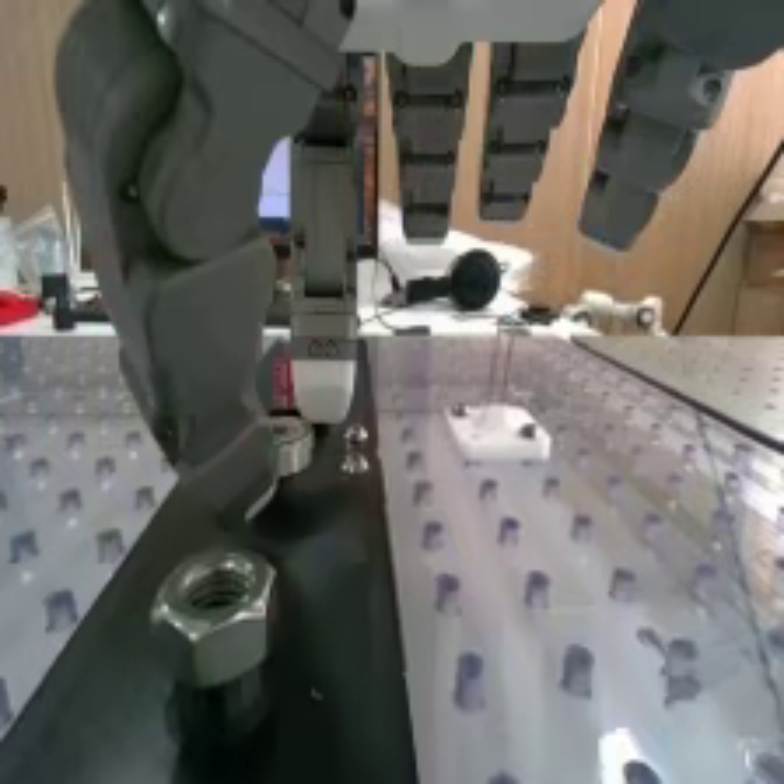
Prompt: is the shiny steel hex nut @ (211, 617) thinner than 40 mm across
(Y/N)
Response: Y.

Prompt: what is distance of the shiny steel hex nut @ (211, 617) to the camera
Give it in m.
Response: 0.074 m.

